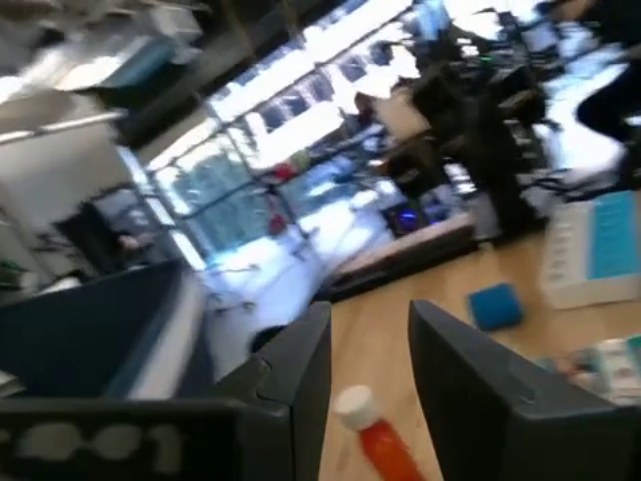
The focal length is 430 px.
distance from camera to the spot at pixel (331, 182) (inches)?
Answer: 169.9 in
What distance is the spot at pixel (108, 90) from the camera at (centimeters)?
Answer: 474.7 cm
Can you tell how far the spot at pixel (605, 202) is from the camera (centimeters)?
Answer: 52.9 cm
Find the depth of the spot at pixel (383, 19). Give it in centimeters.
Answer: 372.5 cm
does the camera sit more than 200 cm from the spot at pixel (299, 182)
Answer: Yes
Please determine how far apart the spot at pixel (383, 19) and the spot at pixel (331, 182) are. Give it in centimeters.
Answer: 152.3 cm
